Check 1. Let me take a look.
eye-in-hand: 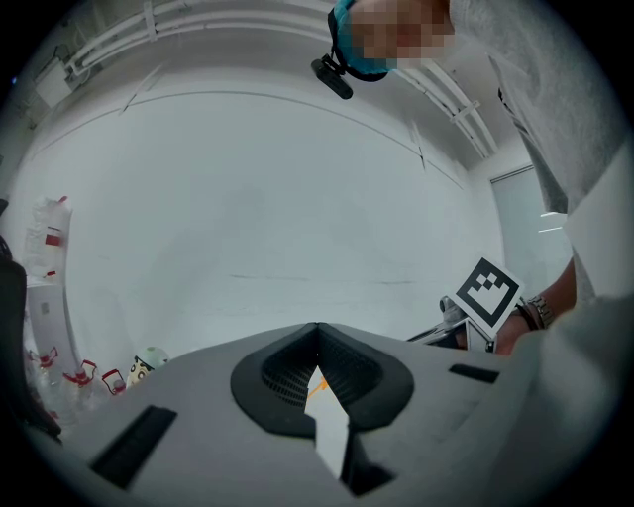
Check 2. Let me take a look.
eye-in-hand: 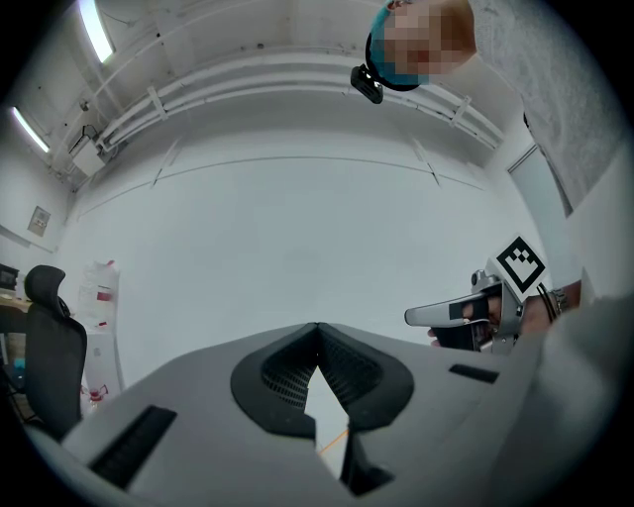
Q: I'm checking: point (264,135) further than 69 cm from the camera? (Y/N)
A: Y.
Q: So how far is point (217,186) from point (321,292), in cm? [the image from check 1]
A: 66.0 cm.
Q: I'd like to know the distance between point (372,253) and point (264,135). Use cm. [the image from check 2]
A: 132.4 cm.
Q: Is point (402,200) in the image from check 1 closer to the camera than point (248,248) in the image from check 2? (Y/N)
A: N.
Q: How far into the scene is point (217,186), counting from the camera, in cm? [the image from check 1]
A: 55.6 cm.
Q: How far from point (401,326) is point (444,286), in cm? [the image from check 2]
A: 37.5 cm.
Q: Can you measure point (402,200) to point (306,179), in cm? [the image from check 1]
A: 64.3 cm.
